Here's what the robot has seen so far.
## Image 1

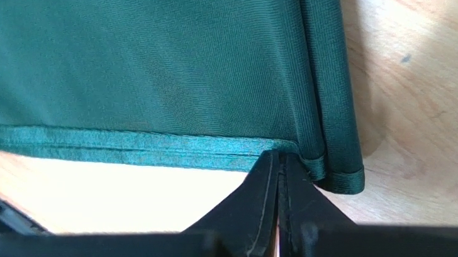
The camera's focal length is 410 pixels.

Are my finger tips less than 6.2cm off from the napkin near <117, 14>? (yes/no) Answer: No
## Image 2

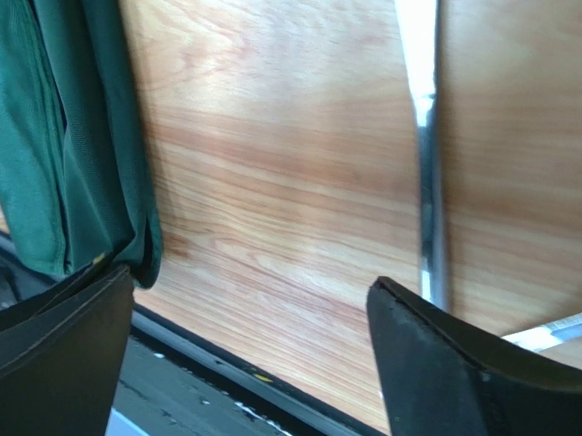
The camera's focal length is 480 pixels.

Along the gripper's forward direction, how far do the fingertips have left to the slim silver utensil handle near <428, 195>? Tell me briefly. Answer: Approximately 1.7cm.
